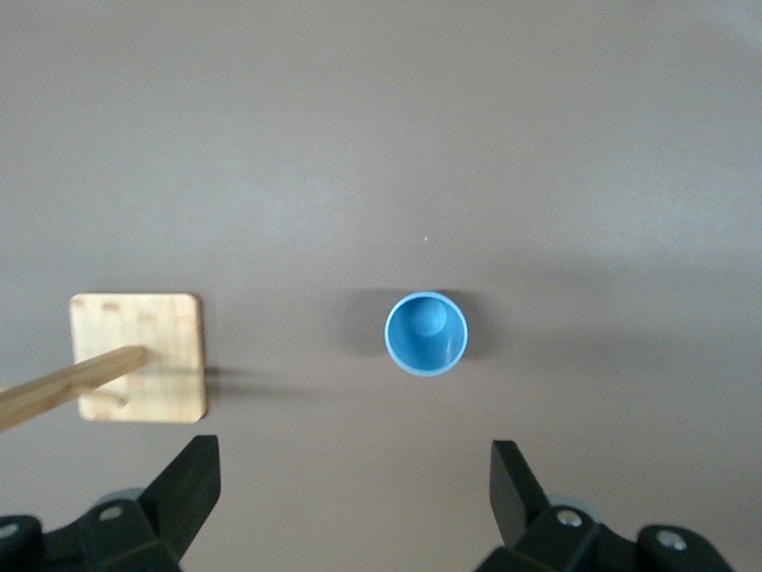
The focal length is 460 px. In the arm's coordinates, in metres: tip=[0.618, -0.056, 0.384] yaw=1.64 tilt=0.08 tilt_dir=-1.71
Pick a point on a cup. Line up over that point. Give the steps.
Cup: pixel (426, 328)
Spot straight below the gripper: (400, 324)
Offset right in the image ≈ 0.030 m
Offset up in the image ≈ -0.008 m
Image right, in the arm's axes = (cos(yaw), sin(yaw)) = (cos(1.64), sin(1.64)) = (-0.069, 0.998)
Image up, in the arm's axes = (-sin(yaw), cos(yaw)) = (-0.998, -0.069)
Move = offset right × image right + offset up × image up = 0.030 × (-0.069, 0.998) + (-0.008) × (-0.998, -0.069) = (0.006, 0.030) m
Target = tip + move = (0.618, -0.056) + (0.006, 0.030) = (0.624, -0.026) m
Distance to move = √(0.006² + 0.030²) = 0.031 m
Lined up already (within 0.02 m)? 0.031 ≥ 0.02, so no
